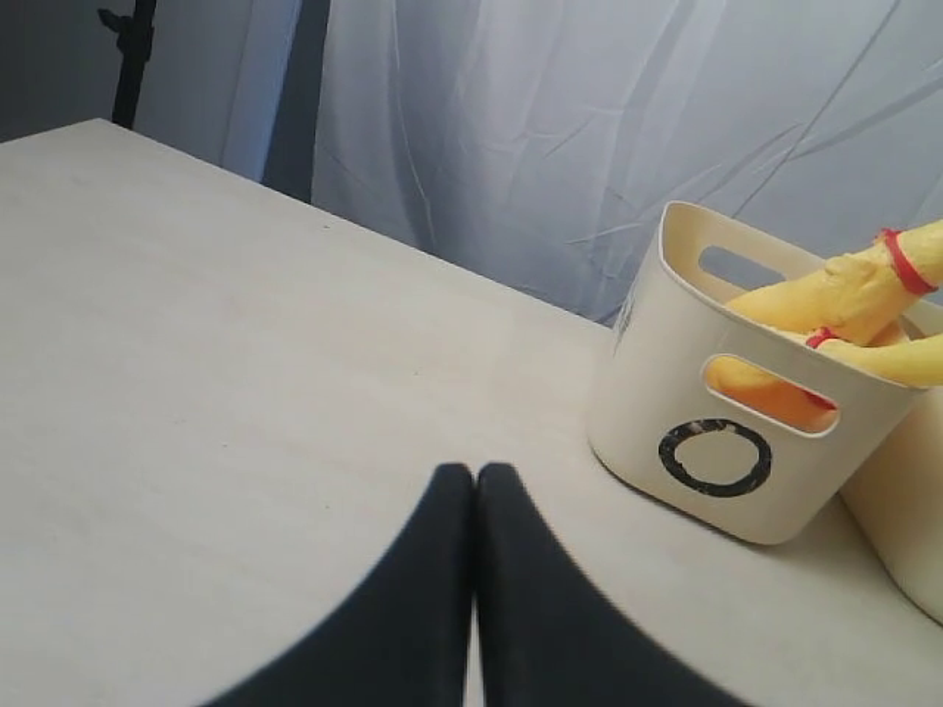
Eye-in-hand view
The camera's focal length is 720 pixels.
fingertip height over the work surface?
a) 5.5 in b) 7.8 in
b)
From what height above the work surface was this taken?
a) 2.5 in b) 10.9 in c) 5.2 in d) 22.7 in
b)
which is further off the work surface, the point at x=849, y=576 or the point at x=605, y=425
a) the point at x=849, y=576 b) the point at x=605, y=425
b)
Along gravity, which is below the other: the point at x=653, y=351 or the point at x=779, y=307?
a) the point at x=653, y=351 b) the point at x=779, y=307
a)
